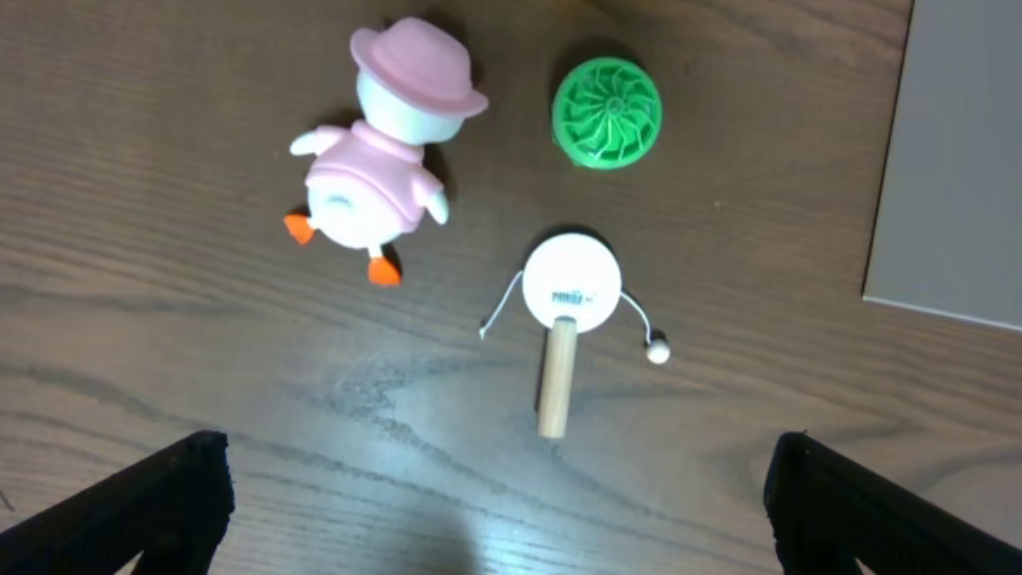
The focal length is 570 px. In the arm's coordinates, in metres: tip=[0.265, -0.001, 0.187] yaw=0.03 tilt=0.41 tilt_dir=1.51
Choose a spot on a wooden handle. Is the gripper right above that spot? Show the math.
Wooden handle: pixel (562, 338)
Going straight down, the gripper lands at: (475, 311)
Gap right in the picture ≈ 0.043 m
Gap up in the picture ≈ -0.011 m
Picture right, in the arm's axes = (cos(yaw), sin(yaw)) = (cos(0.03), sin(0.03)) = (1.000, 0.030)
Picture up, in the arm's axes = (-sin(yaw), cos(yaw)) = (-0.030, 1.000)
Move = gap right × picture right + gap up × picture up = 0.043 × (1.000, 0.030) + (-0.011) × (-0.030, 1.000) = (0.043, -0.010) m
Goal = tip + move = (0.265, -0.001) + (0.043, -0.010) = (0.308, -0.011) m
Length of the move = √(0.043² + (-0.010)²) = 0.044 m
Lined up (within 0.02 m)? 0.044 ≥ 0.02, so no
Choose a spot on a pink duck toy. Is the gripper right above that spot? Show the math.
Pink duck toy: pixel (369, 182)
Going straight down, the gripper lands at: (475, 311)
Gap right in the picture ≈ -0.046 m
Gap up in the picture ≈ 0.061 m
Picture right, in the arm's axes = (cos(yaw), sin(yaw)) = (cos(0.03), sin(0.03)) = (1.000, 0.030)
Picture up, in the arm's axes = (-sin(yaw), cos(yaw)) = (-0.030, 1.000)
Move = gap right × picture right + gap up × picture up = -0.046 × (1.000, 0.030) + 0.061 × (-0.030, 1.000) = (-0.048, 0.060) m
Goal = tip + move = (0.265, -0.001) + (-0.048, 0.060) = (0.217, 0.059) m
Length of the move = √((-0.048)² + 0.060²) = 0.077 m
Lined up (within 0.02 m)? 0.077 ≥ 0.02, so no
